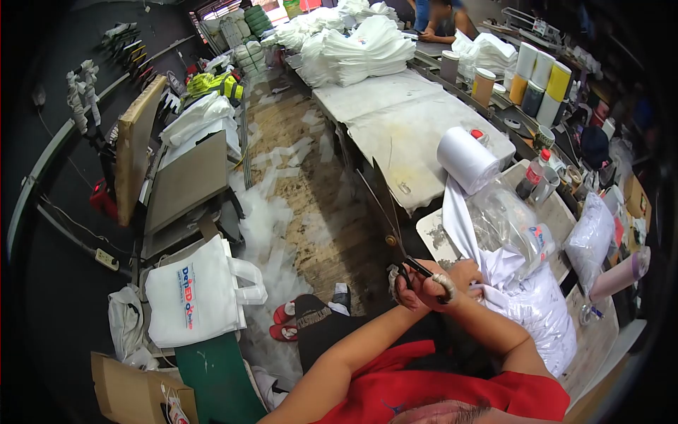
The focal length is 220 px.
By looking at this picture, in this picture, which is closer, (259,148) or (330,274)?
(330,274)

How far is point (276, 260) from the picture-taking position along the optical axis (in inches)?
56.65

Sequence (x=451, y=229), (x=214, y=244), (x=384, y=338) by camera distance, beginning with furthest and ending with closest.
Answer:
(x=214, y=244) > (x=451, y=229) > (x=384, y=338)

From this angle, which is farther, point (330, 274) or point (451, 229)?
point (330, 274)

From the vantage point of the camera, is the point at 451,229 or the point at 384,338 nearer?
the point at 384,338

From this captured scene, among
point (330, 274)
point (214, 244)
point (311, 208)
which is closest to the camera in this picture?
point (214, 244)

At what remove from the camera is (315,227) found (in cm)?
153.0

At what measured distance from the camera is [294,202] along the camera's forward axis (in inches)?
66.14

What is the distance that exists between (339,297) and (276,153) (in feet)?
4.899

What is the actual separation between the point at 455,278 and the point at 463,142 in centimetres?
33.2

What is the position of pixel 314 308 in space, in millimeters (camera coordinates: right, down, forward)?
(-88, 347, 696)

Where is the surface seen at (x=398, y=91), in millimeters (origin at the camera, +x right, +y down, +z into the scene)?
(269, -535, 882)

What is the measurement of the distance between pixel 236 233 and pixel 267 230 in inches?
9.39

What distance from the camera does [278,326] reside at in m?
1.167

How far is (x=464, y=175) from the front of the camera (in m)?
0.498

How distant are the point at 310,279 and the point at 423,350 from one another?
3.214ft

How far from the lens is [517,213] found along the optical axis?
1.448 ft

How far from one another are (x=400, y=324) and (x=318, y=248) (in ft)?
3.630

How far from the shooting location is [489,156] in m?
0.467

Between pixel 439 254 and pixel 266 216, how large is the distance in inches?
56.13

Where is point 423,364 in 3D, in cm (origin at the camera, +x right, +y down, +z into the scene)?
(20.1, 38.1, 40.0)

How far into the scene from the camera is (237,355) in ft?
1.541

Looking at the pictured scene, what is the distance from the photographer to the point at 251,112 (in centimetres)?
263.0
